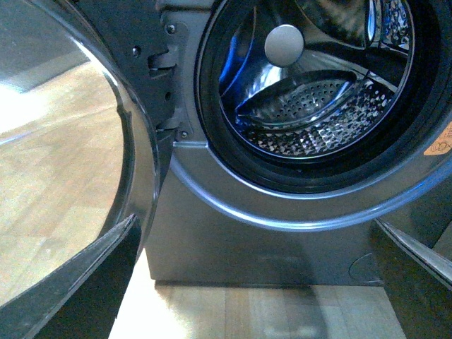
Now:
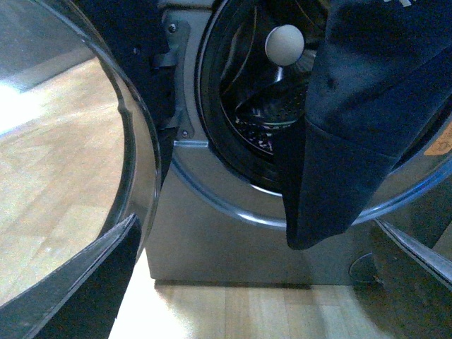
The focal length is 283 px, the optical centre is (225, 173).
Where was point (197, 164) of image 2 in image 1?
[196, 164]
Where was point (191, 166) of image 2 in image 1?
[191, 166]
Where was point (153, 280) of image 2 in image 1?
[153, 281]
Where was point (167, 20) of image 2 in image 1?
[165, 21]
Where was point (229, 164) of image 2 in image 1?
[228, 165]
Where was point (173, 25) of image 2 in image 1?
[172, 26]
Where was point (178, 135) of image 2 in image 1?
[177, 136]
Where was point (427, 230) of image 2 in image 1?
[427, 231]
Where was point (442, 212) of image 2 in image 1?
[442, 212]
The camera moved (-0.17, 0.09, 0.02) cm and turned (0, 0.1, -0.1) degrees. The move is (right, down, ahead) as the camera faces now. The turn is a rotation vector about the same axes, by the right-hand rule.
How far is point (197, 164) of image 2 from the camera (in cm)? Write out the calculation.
Match in image 1: (196, 164)
Lens distortion: small
Corrected for the turn = (196, 164) rotated by (0, -0.1, 0.1) degrees = (196, 164)
Disparity in x = 196 - 197 = -1 px, too small to triangulate
Depth ≈ 48.8 cm
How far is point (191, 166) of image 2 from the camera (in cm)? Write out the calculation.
Match in image 1: (191, 166)
Lens distortion: small
Corrected for the turn = (191, 166) rotated by (0, -0.1, 0.1) degrees = (191, 166)
Disparity in x = 191 - 191 = 0 px, too small to triangulate
Depth ≈ 49.0 cm
